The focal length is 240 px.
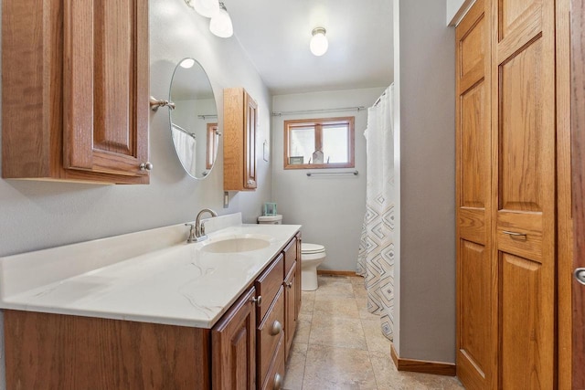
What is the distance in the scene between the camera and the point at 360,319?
6.58 ft

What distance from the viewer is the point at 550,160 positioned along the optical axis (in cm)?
75

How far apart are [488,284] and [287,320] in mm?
986

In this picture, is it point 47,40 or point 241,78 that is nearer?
point 47,40

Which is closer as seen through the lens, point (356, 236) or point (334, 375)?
point (334, 375)

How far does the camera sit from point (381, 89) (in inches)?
120

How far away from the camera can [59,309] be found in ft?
1.73

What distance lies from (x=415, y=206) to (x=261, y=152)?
1822 mm

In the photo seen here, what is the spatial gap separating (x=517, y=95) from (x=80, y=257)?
165 centimetres

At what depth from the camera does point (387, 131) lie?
205 cm

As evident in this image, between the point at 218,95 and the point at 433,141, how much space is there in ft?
4.88

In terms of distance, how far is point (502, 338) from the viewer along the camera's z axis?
0.98m

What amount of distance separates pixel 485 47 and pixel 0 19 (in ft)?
5.61

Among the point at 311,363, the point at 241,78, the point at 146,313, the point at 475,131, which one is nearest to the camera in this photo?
the point at 146,313

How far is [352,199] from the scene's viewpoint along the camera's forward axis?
10.0 ft

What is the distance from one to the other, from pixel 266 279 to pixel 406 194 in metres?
0.98

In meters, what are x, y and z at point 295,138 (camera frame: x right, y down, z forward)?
(0.04, -0.79, 3.29)

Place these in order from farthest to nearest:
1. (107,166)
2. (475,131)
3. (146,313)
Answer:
(475,131)
(107,166)
(146,313)

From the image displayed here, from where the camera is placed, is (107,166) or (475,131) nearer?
(107,166)

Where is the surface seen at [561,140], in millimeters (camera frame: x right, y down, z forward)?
(815, -166, 717)

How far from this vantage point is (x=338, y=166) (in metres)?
3.10

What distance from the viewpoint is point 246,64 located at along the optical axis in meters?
2.37

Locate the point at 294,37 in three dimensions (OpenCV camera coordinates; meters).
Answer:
(0.02, -1.42, 2.13)
